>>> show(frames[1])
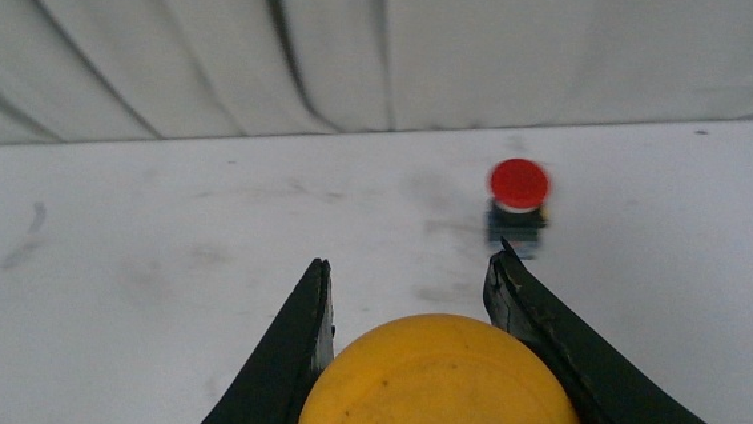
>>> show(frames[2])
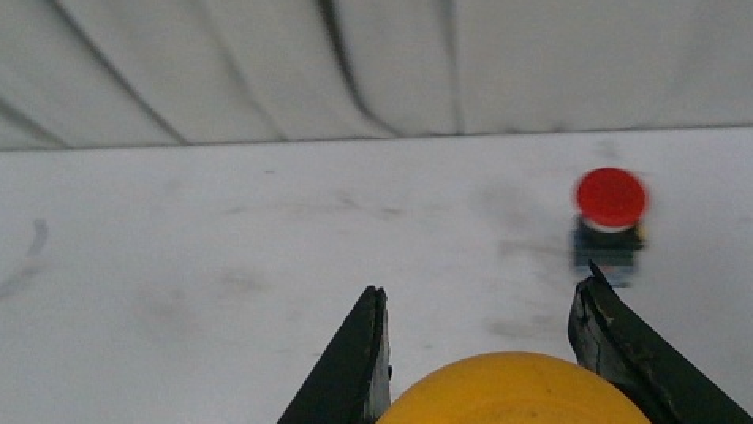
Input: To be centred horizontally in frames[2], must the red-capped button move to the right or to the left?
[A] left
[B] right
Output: [A]
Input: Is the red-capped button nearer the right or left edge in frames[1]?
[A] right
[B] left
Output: [A]
